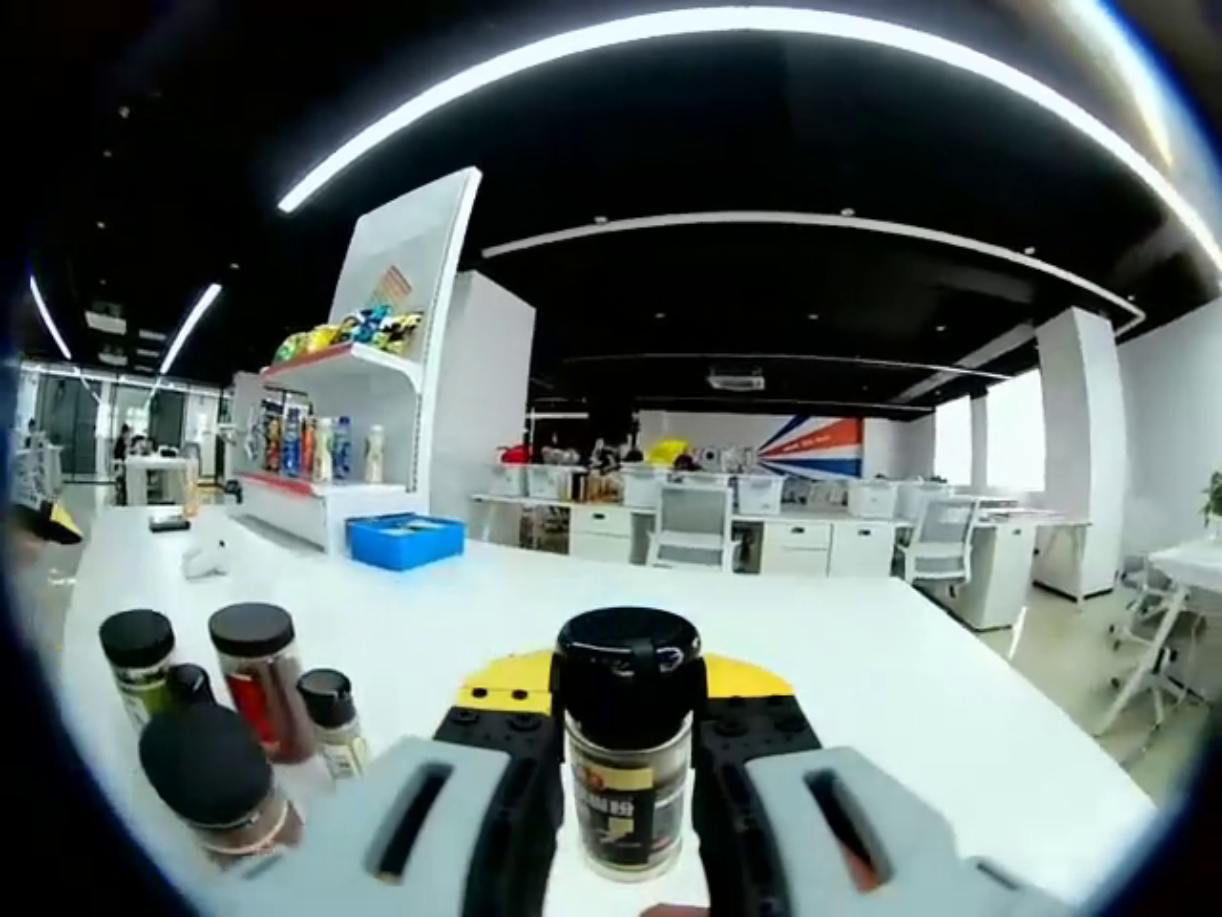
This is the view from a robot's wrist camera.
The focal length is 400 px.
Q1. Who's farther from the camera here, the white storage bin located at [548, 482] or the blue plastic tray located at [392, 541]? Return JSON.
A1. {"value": "white storage bin"}

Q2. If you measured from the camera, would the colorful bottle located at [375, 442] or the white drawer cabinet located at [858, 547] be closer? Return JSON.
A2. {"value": "colorful bottle"}

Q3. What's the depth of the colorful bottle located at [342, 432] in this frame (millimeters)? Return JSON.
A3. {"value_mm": 1111}

